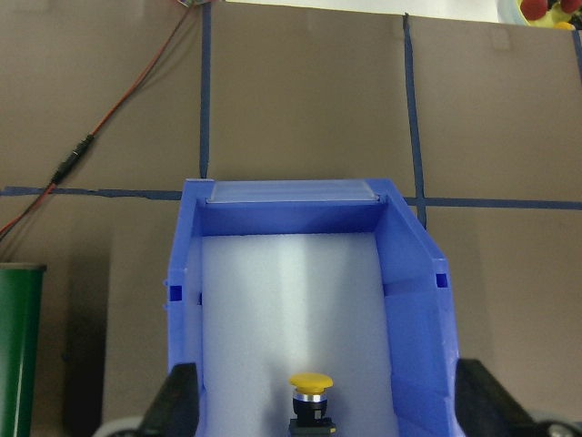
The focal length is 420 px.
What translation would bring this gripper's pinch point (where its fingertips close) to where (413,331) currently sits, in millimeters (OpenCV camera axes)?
(87, 36, 188)

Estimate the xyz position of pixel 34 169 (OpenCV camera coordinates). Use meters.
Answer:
(-0.262, -0.049, 0.427)

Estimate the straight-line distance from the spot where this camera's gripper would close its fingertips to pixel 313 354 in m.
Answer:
0.24

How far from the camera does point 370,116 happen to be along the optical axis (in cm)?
48.5

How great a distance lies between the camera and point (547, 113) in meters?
0.52

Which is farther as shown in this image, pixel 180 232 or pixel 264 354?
pixel 264 354

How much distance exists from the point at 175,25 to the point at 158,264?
0.27 m

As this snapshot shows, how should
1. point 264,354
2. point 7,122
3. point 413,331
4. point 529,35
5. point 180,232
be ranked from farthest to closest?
1. point 529,35
2. point 7,122
3. point 264,354
4. point 413,331
5. point 180,232

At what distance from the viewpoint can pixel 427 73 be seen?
507 mm

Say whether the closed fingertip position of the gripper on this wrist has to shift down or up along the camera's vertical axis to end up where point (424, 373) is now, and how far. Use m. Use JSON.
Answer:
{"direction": "down", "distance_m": 0.063}

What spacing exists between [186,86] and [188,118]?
0.04 m

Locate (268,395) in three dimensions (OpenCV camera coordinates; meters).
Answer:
(-0.022, 0.158, 0.377)

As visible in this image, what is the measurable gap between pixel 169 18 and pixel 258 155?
19.2 cm

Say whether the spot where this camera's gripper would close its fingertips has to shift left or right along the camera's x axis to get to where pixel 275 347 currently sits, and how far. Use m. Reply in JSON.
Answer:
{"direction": "left", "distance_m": 0.028}

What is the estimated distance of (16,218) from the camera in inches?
16.30

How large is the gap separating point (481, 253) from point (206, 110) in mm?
339

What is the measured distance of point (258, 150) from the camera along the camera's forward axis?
46.0cm

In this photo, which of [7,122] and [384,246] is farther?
[7,122]

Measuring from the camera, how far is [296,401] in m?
0.35

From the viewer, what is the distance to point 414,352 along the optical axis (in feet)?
1.14

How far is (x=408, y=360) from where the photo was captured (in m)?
0.36

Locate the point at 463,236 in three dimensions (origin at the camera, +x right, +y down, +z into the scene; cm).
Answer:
(18.7, 1.9, 46.5)

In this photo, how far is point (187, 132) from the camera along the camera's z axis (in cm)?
45.5

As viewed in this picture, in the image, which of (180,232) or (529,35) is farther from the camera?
(529,35)

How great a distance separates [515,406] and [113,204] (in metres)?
0.40

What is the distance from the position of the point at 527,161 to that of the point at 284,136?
0.29 metres

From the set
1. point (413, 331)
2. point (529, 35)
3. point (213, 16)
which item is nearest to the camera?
point (413, 331)
